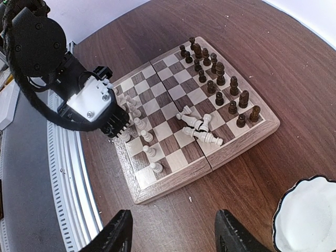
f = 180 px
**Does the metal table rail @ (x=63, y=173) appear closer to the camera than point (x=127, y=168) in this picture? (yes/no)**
no

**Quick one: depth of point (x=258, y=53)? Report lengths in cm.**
That's 36.5 cm.

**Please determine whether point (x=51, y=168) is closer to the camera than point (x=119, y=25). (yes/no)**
yes

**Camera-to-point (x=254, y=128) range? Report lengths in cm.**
About 27.5 cm from the camera.

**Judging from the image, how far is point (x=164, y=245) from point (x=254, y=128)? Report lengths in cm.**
Roughly 25.1 cm in a straight line.

